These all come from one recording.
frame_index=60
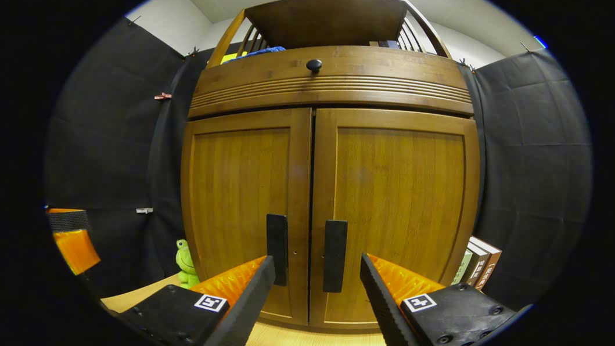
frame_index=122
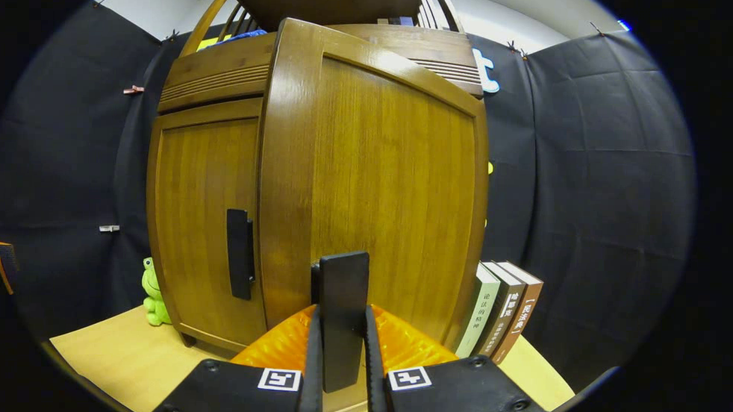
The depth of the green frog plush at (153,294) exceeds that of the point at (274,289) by 26.4 centimeters.
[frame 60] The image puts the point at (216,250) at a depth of 32.1 centimeters.
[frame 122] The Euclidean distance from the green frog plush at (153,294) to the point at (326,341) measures 61.1 centimeters.
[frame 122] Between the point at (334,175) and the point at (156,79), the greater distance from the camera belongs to the point at (156,79).
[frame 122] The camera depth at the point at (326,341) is 11.9 centimeters.
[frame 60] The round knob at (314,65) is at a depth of 26.5 centimeters.
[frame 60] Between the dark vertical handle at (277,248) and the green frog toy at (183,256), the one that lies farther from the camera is the green frog toy.
